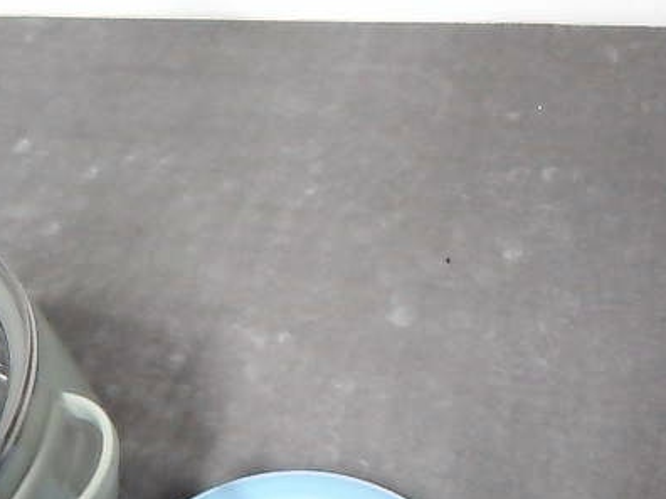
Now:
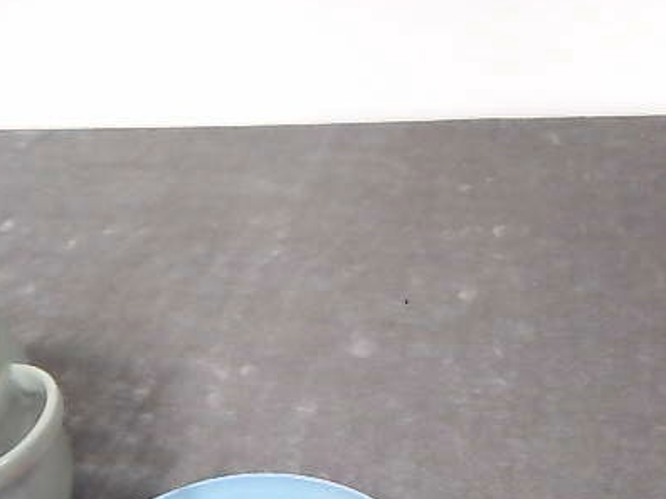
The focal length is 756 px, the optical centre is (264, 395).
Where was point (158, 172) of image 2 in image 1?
[180, 80]
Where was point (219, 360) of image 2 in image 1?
[255, 324]
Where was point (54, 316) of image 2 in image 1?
[82, 263]
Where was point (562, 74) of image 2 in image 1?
out of view
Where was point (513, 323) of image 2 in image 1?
[559, 292]
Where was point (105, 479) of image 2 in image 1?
[146, 460]
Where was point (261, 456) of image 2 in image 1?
[300, 437]
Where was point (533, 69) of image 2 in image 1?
out of view
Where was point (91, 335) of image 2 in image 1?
[122, 287]
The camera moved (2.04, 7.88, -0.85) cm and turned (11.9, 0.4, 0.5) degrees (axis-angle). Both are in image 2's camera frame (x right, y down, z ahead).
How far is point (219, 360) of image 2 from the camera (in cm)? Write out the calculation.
In image 1: (255, 324)
Lens distortion: small
Corrected for the turn = (255, 324) rotated by (-11.9, -0.4, -0.5) degrees = (250, 482)
Shift in y = 482 − 360 = 122 px
Pixels from centre = 482 − 395 = 87 px
Depth = (focal length × move down − pixels from centre × move ahead) ÷ shift = (756 × 7.88 − 87 × (-0.85)) ÷ 122 = (5957.28 − (-73.95)) ÷ 122 = 6031.23 ÷ 122 = 49.4 cm
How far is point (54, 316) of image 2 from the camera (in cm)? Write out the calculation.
In image 1: (82, 263)
Lens distortion: small
Corrected for the turn = (82, 263) rotated by (-11.9, -0.4, -0.5) degrees = (79, 423)
Shift in y = 423 − 316 = 107 px
Pixels from centre = 423 − 395 = 28 px
Depth = (focal length × move down − pixels from centre × move ahead) ÷ shift = (756 × 7.88 − 28 × (-0.85)) ÷ 107 = (5957.28 − (-23.8)) ÷ 107 = 5981.08 ÷ 107 = 55.9 cm
